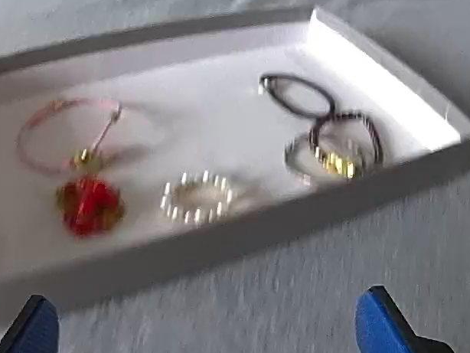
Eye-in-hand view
[request] To end up at the red charm at (87, 201), should the shallow white tray at (185, 80) be nudged left or right?
A: left B: right
[reply] A
[request] Is the red charm at (87, 201) over 20 millimeters across?
A: Yes B: No
[reply] A
[request] Suppose the shallow white tray at (185, 80) doesn't move. Would the red charm at (87, 201) have to travel farther from the camera or closer to the camera to reach it?
A: closer B: farther
[reply] B
